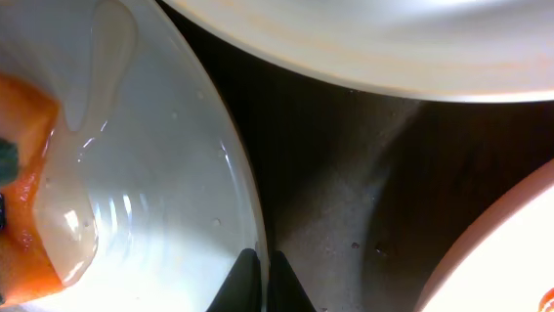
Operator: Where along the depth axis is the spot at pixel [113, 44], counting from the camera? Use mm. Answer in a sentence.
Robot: In this image, the depth of the spot at pixel [113, 44] is roughly 88 millimeters.
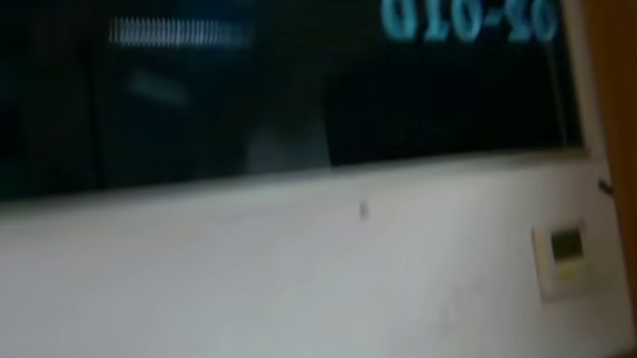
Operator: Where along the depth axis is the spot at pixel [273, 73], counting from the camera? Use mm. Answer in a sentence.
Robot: In this image, the depth of the spot at pixel [273, 73] is roughly 745 millimeters.
